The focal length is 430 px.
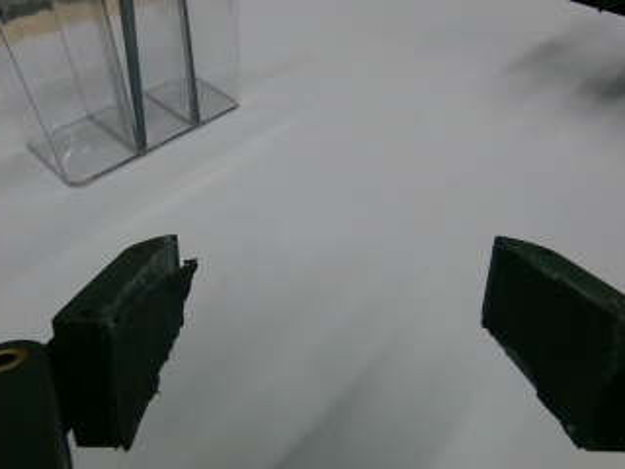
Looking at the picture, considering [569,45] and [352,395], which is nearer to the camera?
[352,395]

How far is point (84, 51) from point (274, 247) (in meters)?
0.128

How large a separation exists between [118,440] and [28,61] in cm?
18.0

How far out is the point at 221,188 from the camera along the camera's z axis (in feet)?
0.791

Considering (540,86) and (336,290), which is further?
(540,86)

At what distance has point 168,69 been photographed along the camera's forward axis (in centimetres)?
23.2

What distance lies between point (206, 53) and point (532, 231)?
213 millimetres

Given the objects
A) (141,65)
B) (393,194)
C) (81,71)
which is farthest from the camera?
(393,194)

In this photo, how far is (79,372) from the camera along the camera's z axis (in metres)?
0.065

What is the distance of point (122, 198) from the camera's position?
228mm

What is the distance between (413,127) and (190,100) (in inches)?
5.96

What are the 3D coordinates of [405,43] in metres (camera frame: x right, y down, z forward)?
(0.084, -0.174, 0.389)

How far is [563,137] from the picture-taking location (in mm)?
310

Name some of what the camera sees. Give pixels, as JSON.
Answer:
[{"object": "clear holder", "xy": [116, 88]}]

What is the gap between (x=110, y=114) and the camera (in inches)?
8.71

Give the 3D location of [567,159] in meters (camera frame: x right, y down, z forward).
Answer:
(0.173, -0.051, 0.293)

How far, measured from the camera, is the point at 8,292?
184 mm

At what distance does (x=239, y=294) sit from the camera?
19.6 centimetres
